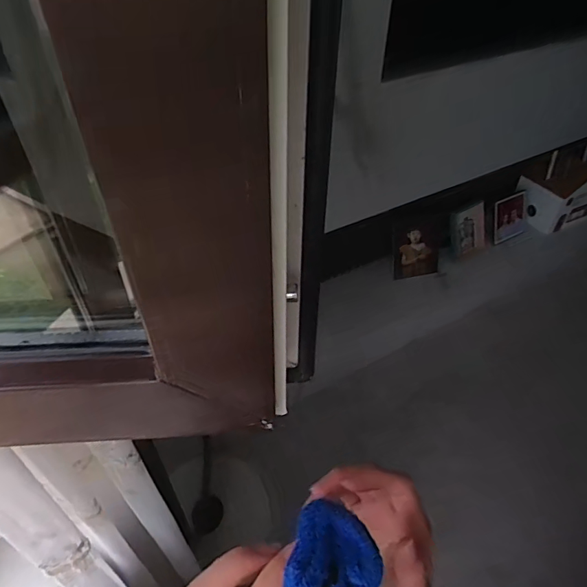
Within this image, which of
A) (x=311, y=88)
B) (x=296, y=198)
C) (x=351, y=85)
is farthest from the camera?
(x=351, y=85)

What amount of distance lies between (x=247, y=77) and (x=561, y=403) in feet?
3.91

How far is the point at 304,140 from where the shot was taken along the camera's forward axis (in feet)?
0.65

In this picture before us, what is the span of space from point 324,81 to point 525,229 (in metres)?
2.14

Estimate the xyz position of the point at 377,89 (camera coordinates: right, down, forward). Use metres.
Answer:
(0.228, -0.552, 1.226)

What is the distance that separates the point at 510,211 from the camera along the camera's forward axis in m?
1.95

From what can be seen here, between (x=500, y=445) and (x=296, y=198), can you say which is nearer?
(x=296, y=198)

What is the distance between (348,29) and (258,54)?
4.112 feet

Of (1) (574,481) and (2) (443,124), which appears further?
(2) (443,124)

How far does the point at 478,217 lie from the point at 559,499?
1.12 meters

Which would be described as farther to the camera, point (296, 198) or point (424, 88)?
point (424, 88)

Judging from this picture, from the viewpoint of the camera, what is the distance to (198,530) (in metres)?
1.31

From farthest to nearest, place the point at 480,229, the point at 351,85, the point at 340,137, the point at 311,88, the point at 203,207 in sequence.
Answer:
the point at 480,229, the point at 340,137, the point at 351,85, the point at 311,88, the point at 203,207

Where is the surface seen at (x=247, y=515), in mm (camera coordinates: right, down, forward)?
(-139, 675, 1377)

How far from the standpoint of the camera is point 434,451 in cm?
134.1

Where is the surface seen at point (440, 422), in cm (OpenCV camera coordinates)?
(44.0, 38.6, 135.4)

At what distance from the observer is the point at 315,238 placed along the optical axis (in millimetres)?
232

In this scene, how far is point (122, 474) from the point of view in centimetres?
61.6

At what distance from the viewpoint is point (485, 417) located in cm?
119.7

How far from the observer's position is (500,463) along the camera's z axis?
46.25 inches

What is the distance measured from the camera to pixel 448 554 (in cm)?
135.2

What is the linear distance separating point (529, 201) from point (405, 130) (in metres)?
0.76
